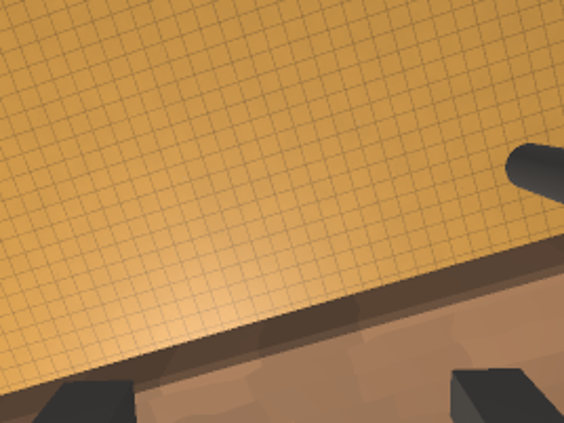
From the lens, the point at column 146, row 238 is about 115 centimetres away.
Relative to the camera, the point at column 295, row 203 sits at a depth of 112 centimetres.
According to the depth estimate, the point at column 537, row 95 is 106 centimetres from the camera.
